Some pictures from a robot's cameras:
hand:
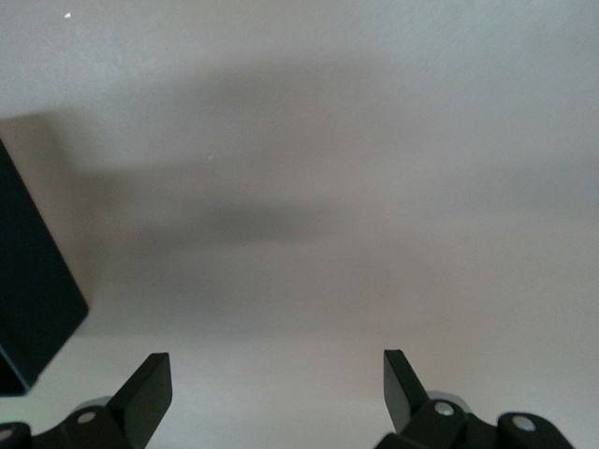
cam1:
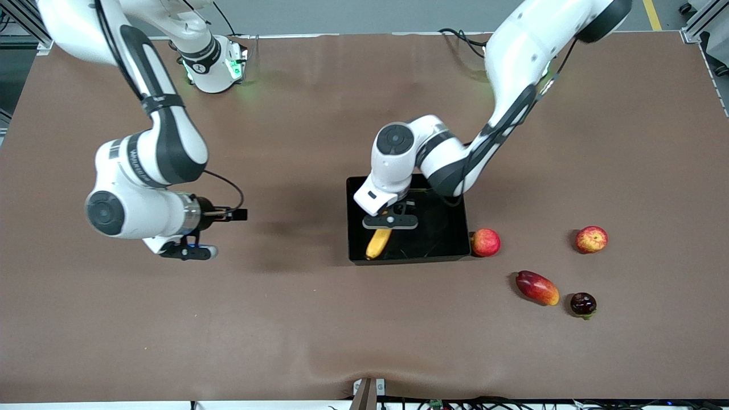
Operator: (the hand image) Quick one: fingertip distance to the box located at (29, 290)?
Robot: 0.300 meters
